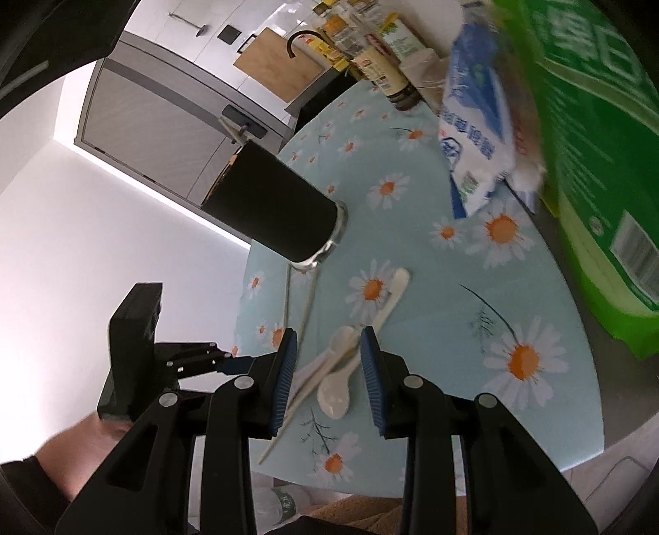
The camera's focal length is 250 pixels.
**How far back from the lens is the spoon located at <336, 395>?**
The spoon located at <336, 395> appears at a camera distance of 21.1 centimetres.

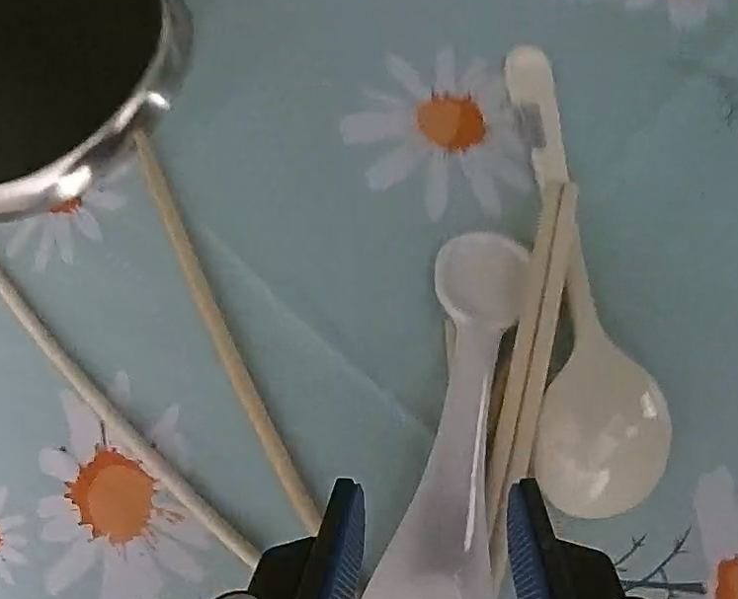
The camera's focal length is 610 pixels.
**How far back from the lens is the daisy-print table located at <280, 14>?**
The daisy-print table located at <280, 14> appears at a camera distance of 21.2 centimetres.

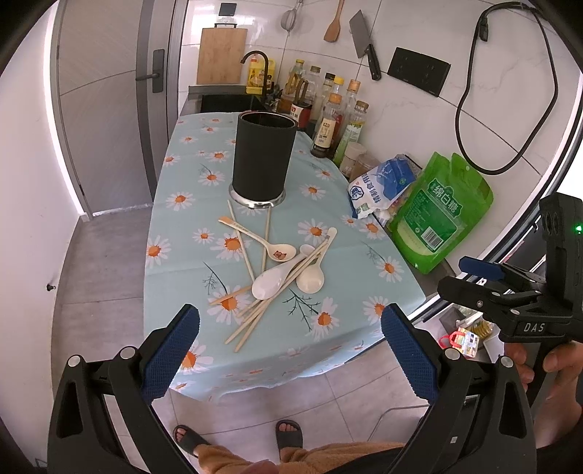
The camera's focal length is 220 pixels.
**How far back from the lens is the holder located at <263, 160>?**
The holder located at <263, 160> appears at a camera distance of 36.6 centimetres.

